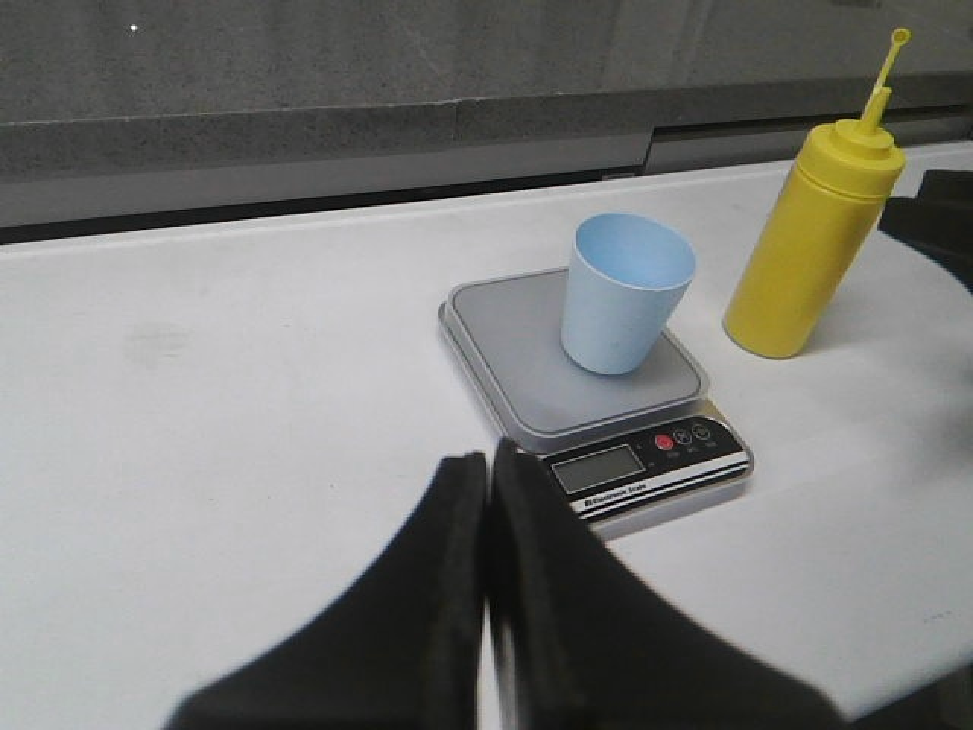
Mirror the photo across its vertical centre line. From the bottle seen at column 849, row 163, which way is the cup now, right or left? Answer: Right
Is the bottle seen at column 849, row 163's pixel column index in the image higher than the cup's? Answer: Yes
